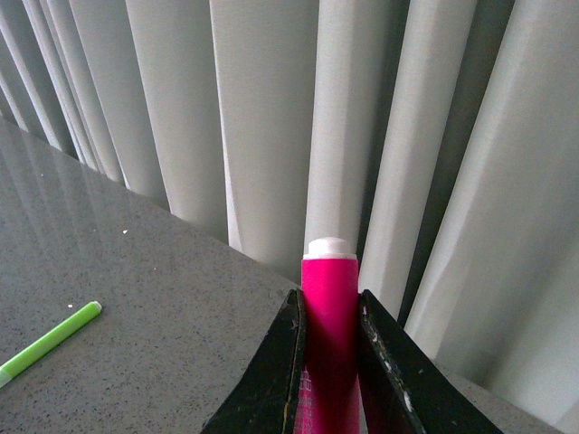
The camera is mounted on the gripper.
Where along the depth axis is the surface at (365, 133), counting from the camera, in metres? About 0.29 metres.
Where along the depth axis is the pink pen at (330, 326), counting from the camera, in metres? About 0.09 metres.
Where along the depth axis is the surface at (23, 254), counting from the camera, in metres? About 0.47 metres.
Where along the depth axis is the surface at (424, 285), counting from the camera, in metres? About 0.33 metres.
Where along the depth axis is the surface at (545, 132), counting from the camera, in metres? About 0.23 metres.
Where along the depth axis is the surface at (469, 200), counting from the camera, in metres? About 0.25 metres.
